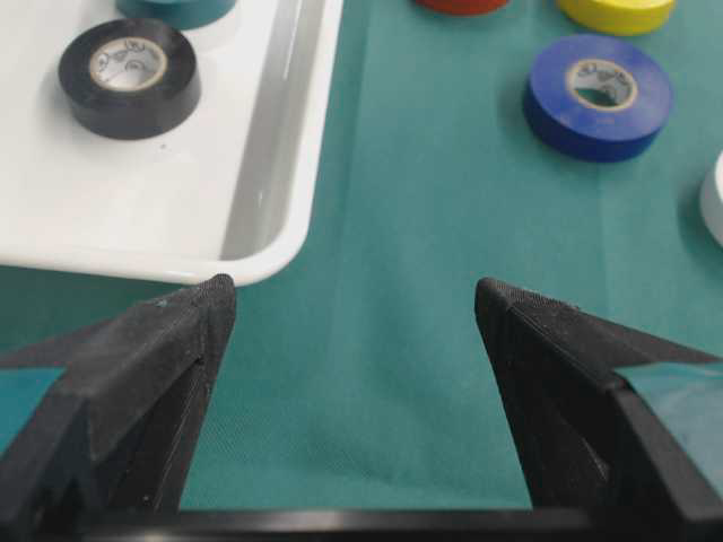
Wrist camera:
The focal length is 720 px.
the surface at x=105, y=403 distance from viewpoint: 9.9 centimeters
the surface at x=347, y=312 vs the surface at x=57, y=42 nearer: the surface at x=347, y=312
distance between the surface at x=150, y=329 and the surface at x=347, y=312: 19.8 centimeters
